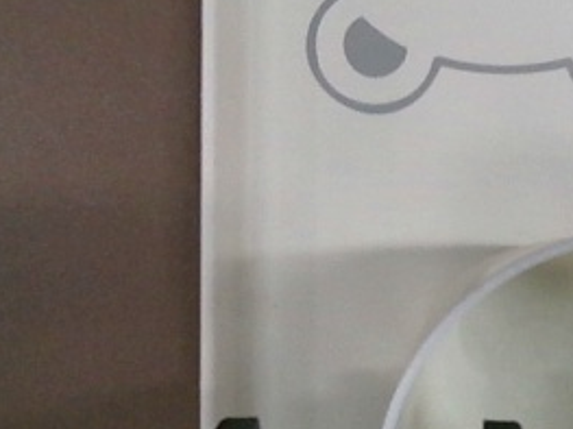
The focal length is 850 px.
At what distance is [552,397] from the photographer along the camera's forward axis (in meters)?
0.197

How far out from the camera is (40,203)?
0.706 ft

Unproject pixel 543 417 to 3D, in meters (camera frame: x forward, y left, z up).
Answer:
(0.198, -0.062, -0.049)

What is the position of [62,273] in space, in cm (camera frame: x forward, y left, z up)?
(21.5, 5.3, -1.4)

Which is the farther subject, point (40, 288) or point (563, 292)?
point (40, 288)

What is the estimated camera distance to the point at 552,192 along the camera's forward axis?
19.7cm

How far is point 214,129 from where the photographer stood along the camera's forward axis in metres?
0.201

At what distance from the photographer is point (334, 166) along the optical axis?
203 mm

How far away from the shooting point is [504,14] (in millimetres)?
196

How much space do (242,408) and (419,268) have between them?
0.053 m

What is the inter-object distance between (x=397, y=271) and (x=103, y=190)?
7.4 centimetres

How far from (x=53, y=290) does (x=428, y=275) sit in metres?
0.091

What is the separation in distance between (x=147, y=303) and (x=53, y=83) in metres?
0.058

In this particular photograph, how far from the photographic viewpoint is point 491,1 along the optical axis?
0.645 feet

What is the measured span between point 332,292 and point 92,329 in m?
0.059

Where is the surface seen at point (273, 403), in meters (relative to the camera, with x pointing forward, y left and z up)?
(0.207, 0.002, -0.045)

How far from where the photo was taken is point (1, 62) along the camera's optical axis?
21.5 centimetres

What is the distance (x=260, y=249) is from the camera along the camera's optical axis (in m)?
0.206

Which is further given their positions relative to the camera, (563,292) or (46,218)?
(46,218)

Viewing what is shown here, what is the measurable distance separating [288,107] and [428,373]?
7.1 centimetres
